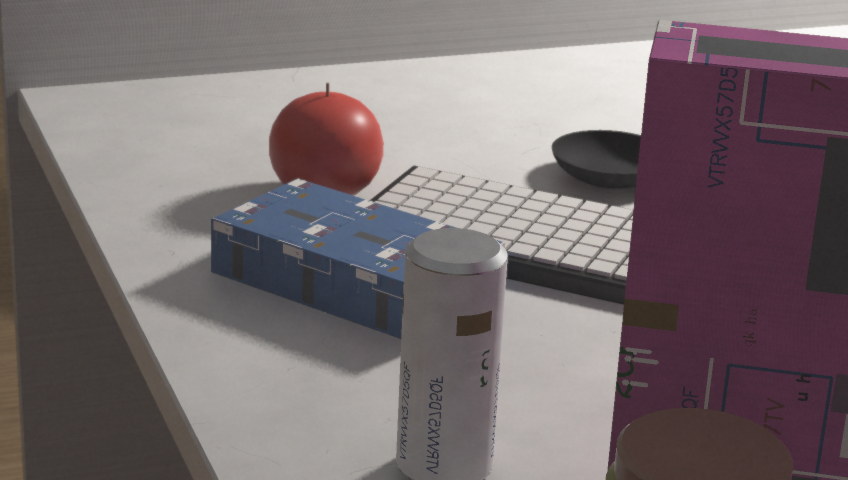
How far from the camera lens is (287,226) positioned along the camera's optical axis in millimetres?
1169

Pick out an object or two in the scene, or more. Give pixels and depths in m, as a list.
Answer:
- can [450, 354]: 0.918 m

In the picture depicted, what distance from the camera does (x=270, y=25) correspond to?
156.5cm

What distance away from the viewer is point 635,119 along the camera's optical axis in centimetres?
150.5

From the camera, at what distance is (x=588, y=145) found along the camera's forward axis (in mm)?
1408

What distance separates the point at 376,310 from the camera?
1119mm

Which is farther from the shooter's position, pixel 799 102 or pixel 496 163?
pixel 496 163

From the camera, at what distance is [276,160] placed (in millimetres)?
1287

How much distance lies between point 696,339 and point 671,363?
0.017 metres

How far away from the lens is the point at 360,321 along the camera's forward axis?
3.705 feet

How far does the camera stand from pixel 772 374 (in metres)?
0.820

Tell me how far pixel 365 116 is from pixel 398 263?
0.639 ft

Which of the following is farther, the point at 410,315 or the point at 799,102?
the point at 410,315

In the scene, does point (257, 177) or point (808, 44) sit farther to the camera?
point (257, 177)

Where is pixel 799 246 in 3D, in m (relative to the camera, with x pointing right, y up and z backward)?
(0.167, -0.003, -0.793)

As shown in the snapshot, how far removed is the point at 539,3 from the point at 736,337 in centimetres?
87.7

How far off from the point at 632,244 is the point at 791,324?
81mm

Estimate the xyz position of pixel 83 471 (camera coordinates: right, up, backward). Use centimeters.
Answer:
(-32.0, -21.8, -167.5)
